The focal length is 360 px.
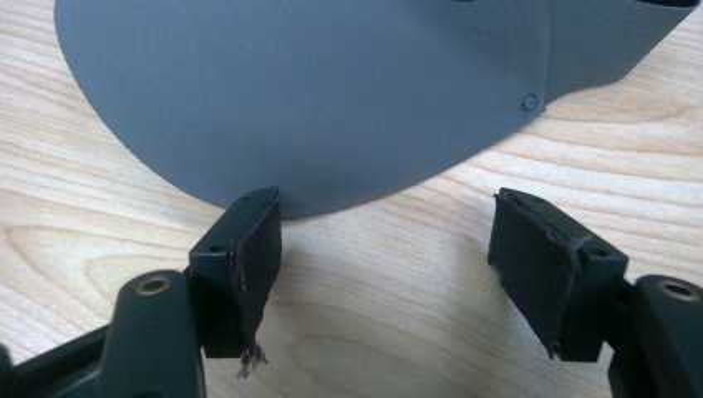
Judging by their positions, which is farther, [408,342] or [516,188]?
[516,188]

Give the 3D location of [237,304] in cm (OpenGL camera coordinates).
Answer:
(-2.1, -1.9, -6.6)

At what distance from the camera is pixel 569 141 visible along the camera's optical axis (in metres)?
0.13

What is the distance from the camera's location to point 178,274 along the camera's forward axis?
2.54 inches

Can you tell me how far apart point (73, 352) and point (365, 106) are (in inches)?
3.61

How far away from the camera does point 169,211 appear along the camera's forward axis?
116mm

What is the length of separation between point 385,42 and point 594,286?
0.09 meters

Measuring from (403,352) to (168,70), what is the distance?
102mm

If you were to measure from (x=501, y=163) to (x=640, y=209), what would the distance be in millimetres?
45

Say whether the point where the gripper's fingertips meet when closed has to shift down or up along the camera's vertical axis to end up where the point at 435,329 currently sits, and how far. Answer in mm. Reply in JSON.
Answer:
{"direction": "down", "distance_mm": 29}

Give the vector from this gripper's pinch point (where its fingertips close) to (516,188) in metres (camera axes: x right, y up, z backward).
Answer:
(0.046, 0.010, -0.006)

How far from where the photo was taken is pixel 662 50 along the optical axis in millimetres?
150

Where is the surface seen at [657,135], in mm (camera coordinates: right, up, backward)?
(110, 23, -128)

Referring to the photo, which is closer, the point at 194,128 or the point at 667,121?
the point at 194,128

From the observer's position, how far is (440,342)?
0.10 m

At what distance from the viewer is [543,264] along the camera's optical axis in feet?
0.24

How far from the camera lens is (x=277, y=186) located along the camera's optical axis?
0.11 metres

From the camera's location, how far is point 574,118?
0.433 ft

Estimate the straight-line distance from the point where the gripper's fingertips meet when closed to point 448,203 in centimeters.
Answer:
2.3

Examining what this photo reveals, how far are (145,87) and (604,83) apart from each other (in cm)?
16.1

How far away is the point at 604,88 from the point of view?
0.456 feet

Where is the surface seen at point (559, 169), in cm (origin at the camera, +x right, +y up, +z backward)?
(7.1, 1.0, -12.1)

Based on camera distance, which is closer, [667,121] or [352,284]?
[352,284]

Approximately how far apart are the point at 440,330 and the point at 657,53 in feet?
0.49

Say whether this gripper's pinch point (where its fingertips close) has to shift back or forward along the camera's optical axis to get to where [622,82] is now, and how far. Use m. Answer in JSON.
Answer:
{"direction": "forward", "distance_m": 0.029}
